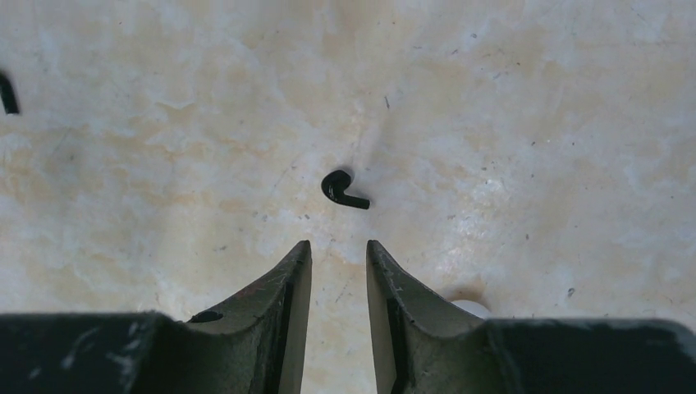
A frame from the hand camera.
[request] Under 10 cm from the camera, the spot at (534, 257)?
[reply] No
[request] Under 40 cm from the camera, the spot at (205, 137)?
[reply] Yes
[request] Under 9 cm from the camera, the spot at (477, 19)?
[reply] No
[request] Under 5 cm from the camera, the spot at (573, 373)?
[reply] Yes
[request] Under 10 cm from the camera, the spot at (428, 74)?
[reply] No
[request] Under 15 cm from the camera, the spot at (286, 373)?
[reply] Yes
